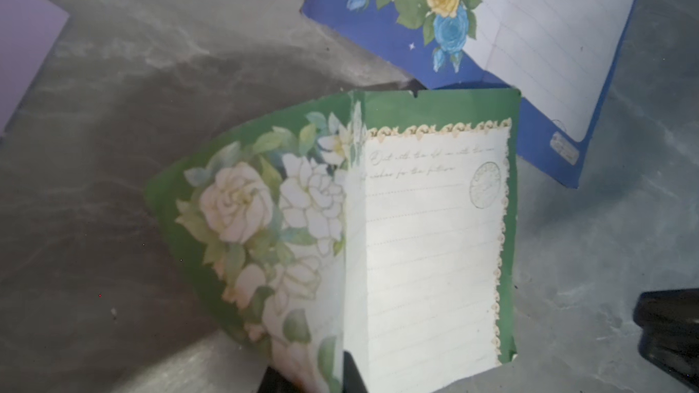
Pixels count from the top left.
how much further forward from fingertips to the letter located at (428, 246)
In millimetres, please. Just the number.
54

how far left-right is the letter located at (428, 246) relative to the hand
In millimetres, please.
right 48

